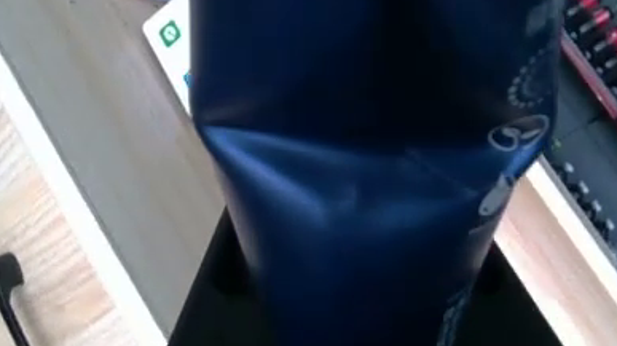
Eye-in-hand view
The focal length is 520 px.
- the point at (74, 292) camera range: 298 mm.
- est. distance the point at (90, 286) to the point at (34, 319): 56 mm.
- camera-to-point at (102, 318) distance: 293 mm.
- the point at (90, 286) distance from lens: 292 mm.
